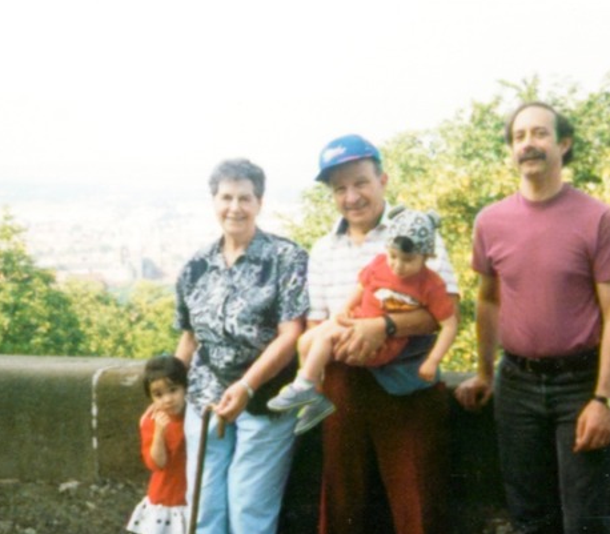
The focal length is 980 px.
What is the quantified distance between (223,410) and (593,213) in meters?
1.36

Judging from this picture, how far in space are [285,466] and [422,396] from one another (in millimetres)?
645

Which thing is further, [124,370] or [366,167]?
[124,370]

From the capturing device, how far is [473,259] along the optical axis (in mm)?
3147

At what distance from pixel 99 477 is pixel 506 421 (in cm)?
170

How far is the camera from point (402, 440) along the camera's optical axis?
3.11 m

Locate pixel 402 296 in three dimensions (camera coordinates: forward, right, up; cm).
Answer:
(299, 30, -9)

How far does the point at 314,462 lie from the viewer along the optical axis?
142 inches

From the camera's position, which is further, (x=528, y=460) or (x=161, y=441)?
(x=161, y=441)

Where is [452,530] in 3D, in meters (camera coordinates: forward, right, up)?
(3.39, 0.52, -0.92)

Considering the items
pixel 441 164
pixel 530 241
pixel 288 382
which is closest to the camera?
pixel 530 241

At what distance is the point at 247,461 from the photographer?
3406 mm

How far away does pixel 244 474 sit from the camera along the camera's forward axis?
3.41 meters

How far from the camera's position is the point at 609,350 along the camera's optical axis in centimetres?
278

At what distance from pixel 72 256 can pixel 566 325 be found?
4130 centimetres

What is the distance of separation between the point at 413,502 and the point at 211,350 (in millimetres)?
898

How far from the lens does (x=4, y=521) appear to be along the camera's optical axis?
13.2 feet

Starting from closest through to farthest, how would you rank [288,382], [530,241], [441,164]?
[530,241]
[288,382]
[441,164]

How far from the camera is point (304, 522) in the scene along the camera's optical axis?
3.63 meters

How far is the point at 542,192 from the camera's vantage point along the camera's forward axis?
2951 millimetres

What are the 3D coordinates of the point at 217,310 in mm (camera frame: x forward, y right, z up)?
(3445, -305, -154)

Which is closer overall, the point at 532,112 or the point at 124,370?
the point at 532,112

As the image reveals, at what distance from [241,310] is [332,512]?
0.75 m
